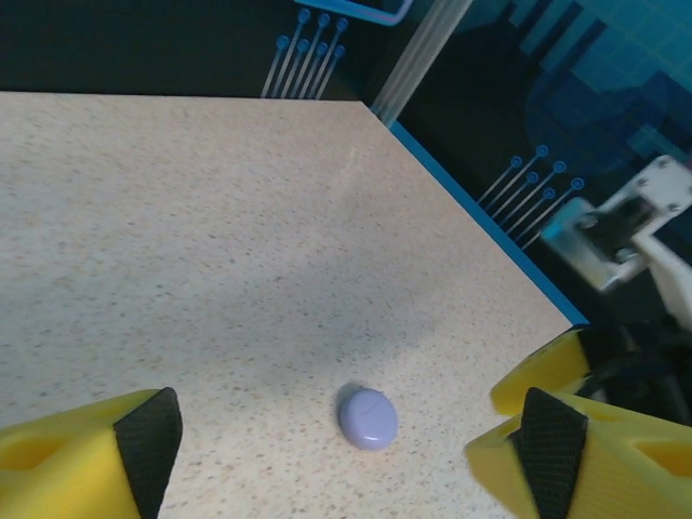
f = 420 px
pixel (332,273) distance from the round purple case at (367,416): 16 cm.
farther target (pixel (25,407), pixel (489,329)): Pixel (489,329).
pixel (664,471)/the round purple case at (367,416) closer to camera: Pixel (664,471).
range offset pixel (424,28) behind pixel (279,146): 15 cm.
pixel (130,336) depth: 31 cm.
